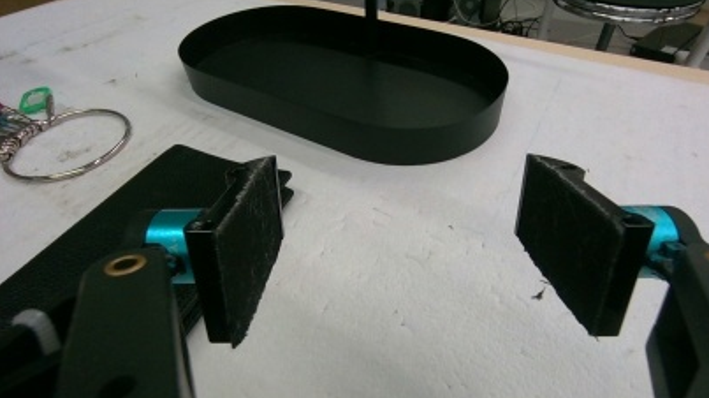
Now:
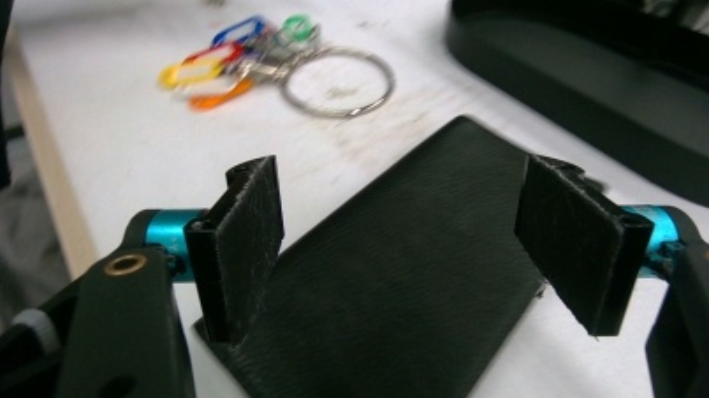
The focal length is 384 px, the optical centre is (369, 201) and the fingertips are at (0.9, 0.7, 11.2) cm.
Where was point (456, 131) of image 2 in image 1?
[169, 159]
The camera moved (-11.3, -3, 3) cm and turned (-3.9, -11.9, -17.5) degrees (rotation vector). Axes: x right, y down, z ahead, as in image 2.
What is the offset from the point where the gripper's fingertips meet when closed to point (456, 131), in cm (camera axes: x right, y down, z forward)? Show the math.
In image 1: (169, 159)
Lens distortion: small
With the camera's turn undone = (169, 159) rotated by (3.9, 11.9, 17.5) degrees = (282, 94)
Shift in x = 282 − 456 = -174 px
Pixels from centre = 282 − 369 = -87 px
Depth = (focal length × move right − pixels from centre × move ahead) ÷ shift = (384 × (-11.3) − (-87) × 3) ÷ (-174) = (-4339.2 − (-261)) ÷ (-174) = -4078.2 ÷ (-174) = 23.4 cm
Right of the camera = (x − centre x) × depth ÷ focal length = (456 − 369) × 23.4 ÷ 384 = 5.3 cm
Down from the camera = (y − centre y) × depth ÷ focal length = (131 − 201) × 23.4 ÷ 384 = -4.3 cm
Offset = (right, down, depth) − fingertips = (5.3, -4.3, 23.4) − (0.9, 0.7, 11.2) = (4.4, -5.0, 12.2) cm
Between the fingers? no
